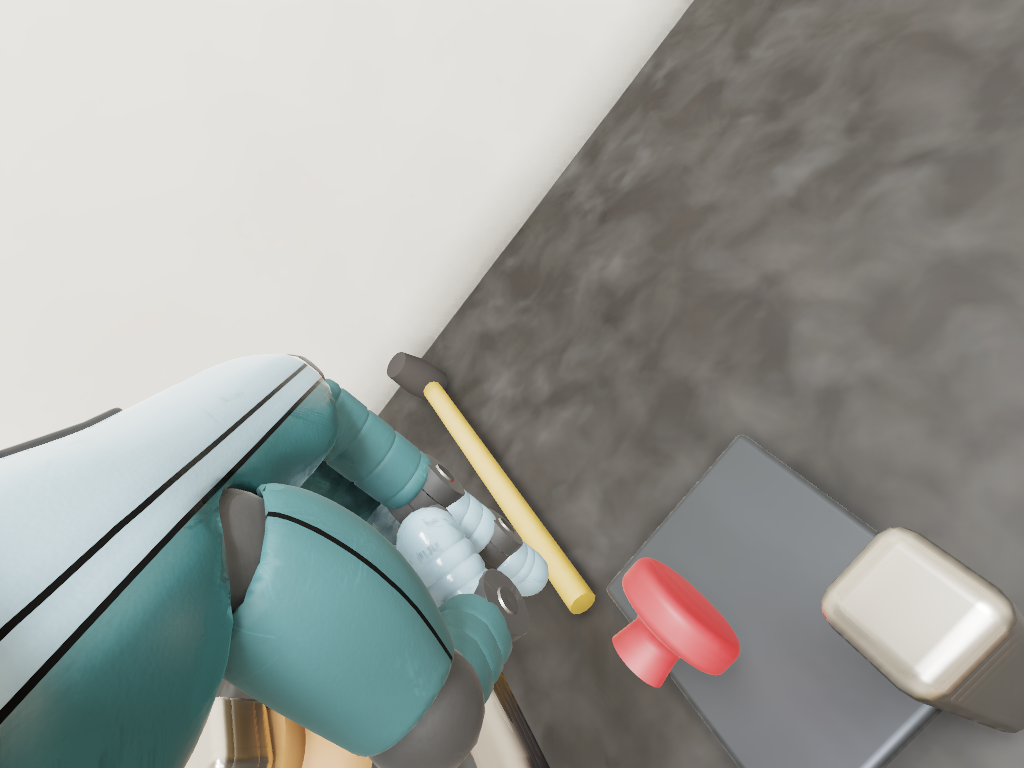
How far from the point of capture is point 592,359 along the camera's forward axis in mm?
412

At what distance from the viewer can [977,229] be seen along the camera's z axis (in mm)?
280

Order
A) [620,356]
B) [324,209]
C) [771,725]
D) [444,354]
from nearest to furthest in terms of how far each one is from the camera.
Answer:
[771,725] < [620,356] < [324,209] < [444,354]

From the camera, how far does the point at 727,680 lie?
0.26 metres

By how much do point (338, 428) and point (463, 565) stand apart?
36mm

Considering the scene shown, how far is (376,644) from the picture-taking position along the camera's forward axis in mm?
77

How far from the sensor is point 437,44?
46.6 centimetres

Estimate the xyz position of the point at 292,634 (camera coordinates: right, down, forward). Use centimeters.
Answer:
(-2.6, 3.0, 7.2)

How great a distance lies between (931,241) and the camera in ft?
0.96

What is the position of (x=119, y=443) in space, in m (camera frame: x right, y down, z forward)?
(-0.046, 0.007, 0.070)

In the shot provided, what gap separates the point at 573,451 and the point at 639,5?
0.40 m

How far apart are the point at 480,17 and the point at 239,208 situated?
9.44 inches

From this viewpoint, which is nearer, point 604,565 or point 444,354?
point 604,565

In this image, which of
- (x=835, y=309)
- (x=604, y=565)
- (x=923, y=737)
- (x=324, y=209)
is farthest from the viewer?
(x=324, y=209)

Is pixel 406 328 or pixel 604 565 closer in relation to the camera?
pixel 604 565

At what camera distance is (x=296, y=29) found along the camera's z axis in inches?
16.62

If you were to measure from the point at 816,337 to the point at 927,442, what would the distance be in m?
0.07

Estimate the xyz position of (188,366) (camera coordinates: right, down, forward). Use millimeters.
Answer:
(-270, -15, 500)

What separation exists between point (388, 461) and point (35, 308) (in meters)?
0.45

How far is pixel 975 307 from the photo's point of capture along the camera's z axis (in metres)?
0.27

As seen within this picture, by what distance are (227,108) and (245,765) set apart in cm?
43.0

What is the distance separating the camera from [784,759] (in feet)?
0.76

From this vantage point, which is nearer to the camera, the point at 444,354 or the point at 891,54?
the point at 891,54
